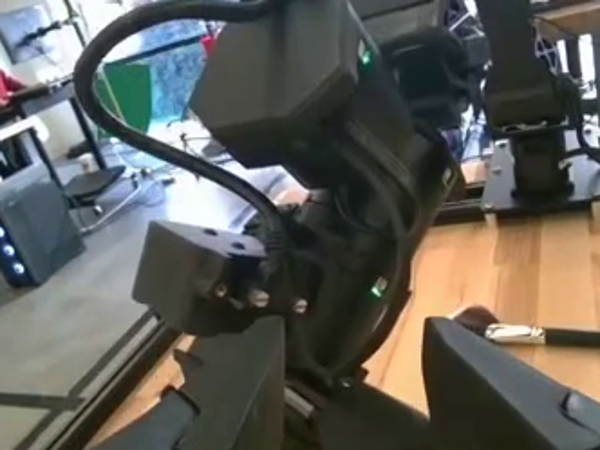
Question: i need the depth for point x=347, y=248
Measure in inches. No need to be exact. Spell it out.
Answer: nine inches

Question: nearer the camera? point x=577, y=192 or point x=33, y=270
Answer: point x=577, y=192

Question: point x=225, y=329 or point x=18, y=264 nearer to camera
Answer: point x=225, y=329

Question: Check which of point x=571, y=96 and point x=102, y=259 is farther from the camera.
Answer: point x=102, y=259

Question: How far apart are point x=571, y=96 and point x=577, y=192 in real space, point to point, in inches? No need to be exact. Spell it out.
Answer: four inches

